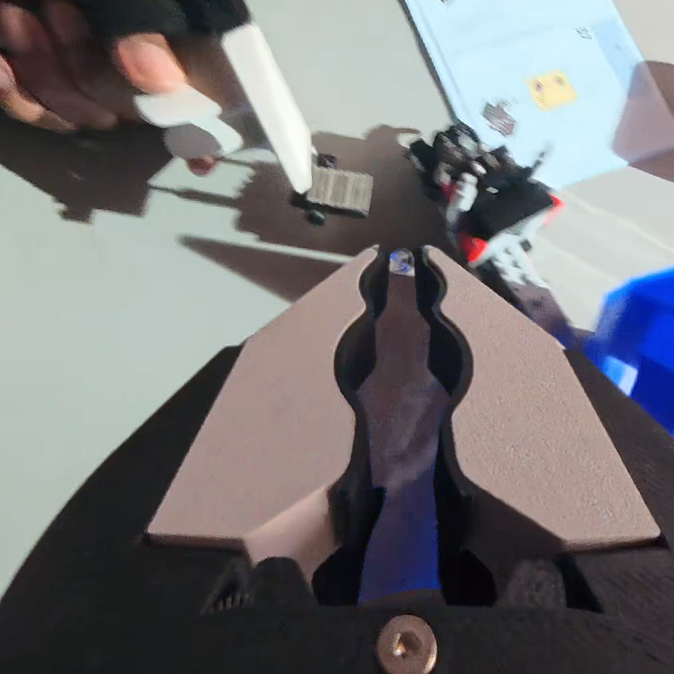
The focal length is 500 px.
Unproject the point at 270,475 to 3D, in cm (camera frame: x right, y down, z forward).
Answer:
(-0.9, 1.9, 7.6)

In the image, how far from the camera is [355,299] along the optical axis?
111mm

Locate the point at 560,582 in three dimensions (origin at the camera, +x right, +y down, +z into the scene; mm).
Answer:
(28, 30, 60)

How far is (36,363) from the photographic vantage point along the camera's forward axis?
265mm

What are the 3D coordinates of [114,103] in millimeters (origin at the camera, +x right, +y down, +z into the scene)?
(-97, -106, 236)

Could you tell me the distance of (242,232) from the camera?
27.0 cm

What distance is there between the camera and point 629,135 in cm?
26.8

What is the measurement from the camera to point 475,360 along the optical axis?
3.61 inches

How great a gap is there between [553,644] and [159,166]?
0.282 metres

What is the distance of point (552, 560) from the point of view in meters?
0.062

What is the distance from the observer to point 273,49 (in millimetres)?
286

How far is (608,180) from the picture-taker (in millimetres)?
265

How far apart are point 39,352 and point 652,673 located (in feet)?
0.909

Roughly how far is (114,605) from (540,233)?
0.257 metres

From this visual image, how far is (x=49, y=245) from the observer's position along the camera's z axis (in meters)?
0.274
